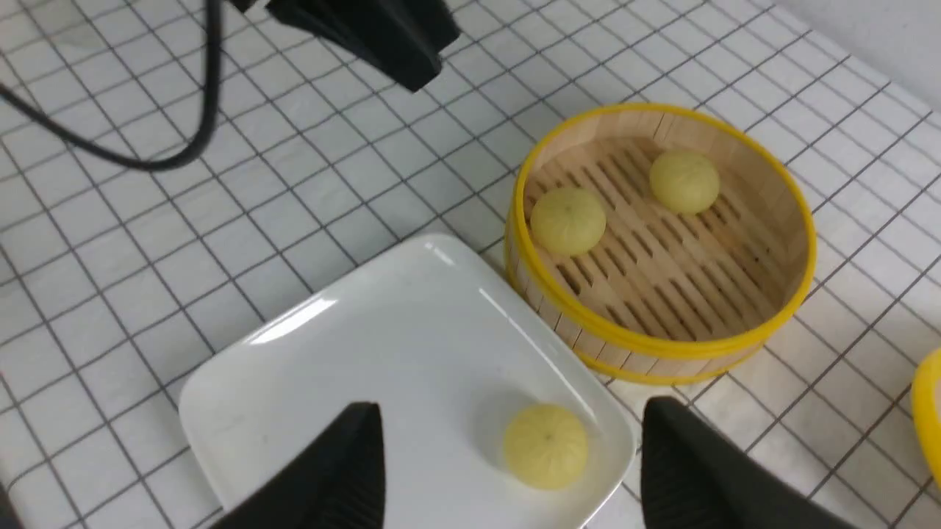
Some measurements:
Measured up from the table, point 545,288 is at 6.0 cm.
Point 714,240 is 2.7 cm above the table.
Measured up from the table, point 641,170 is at 3.0 cm.
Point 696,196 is 5.1 cm above the table.
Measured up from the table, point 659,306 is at 2.7 cm.
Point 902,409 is 0.0 cm above the table.
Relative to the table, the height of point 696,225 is 2.7 cm.
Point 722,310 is 2.8 cm above the table.
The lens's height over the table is 45.3 cm.
